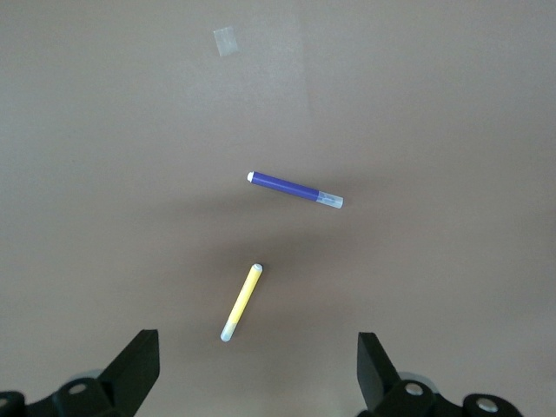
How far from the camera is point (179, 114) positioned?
1.415 feet

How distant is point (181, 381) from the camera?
0.539 meters

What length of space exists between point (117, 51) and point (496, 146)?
50.4 cm

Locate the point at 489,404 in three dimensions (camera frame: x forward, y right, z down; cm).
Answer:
(9.4, 5.9, 5.4)

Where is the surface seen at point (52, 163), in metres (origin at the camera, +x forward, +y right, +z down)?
(0.444, -0.303, -0.065)

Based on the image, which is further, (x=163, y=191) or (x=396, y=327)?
(x=396, y=327)

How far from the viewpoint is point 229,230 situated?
1.554ft

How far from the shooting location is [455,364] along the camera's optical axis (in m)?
0.540

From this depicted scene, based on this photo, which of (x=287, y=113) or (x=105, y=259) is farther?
(x=105, y=259)

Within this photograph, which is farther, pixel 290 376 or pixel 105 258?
pixel 290 376

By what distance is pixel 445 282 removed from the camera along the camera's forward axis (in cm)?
50.1

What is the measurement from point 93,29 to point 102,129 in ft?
0.386

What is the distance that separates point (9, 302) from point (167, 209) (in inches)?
11.11

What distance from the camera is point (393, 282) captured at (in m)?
0.500

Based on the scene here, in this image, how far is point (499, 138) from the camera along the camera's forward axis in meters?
0.447

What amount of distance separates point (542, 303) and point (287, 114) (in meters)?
0.483

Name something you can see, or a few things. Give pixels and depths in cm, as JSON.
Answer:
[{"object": "yellow pen", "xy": [241, 302], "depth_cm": 49.3}, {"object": "dark purple pen", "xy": [295, 190], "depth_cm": 45.5}]

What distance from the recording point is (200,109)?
1.413ft
